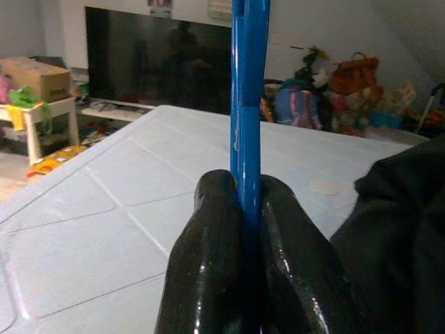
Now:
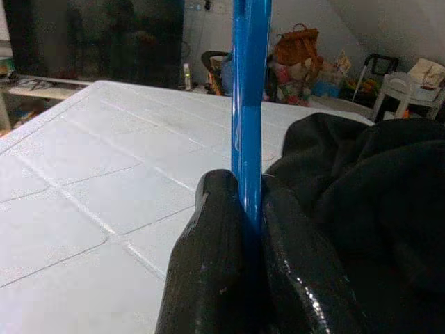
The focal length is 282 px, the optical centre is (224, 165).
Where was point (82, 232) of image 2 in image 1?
[145, 257]
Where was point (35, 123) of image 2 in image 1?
[106, 144]
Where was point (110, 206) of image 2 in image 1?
[172, 231]
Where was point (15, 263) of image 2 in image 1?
[84, 282]
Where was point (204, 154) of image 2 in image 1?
hidden
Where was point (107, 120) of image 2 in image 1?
[169, 144]
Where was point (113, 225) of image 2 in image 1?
hidden
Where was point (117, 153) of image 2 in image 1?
[178, 177]
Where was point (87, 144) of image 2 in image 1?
[151, 166]
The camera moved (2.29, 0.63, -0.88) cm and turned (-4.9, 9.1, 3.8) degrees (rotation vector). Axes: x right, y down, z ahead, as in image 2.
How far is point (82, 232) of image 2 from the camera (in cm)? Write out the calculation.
Match in image 1: (145, 257)
Lens distortion: small
With the camera's turn undone = (145, 257) rotated by (4.9, -9.1, -3.8) degrees = (103, 242)
Disparity in x = 103 - 82 = 21 px
Pixels from centre = 103 - 224 = -121 px
Depth = (focal length · move right - pixels from centre · move ahead) / disparity = (282 · 2.29 - (-121) · (-0.88)) / 21 = (645.78 - 106.48) / 21 = 539.3 / 21 = 25.7 cm
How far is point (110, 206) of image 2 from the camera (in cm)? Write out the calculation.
Match in image 1: (172, 231)
Lens distortion: small
With the camera's turn undone = (172, 231) rotated by (4.9, -9.1, -3.8) degrees = (129, 213)
Disparity in x = 129 - 110 = 19 px
Pixels from centre = 129 - 224 = -95 px
Depth = (focal length · move right - pixels from centre · move ahead) / disparity = (282 · 2.29 - (-95) · (-0.88)) / 19 = (645.78 - 83.6) / 19 = 562.18 / 19 = 29.6 cm
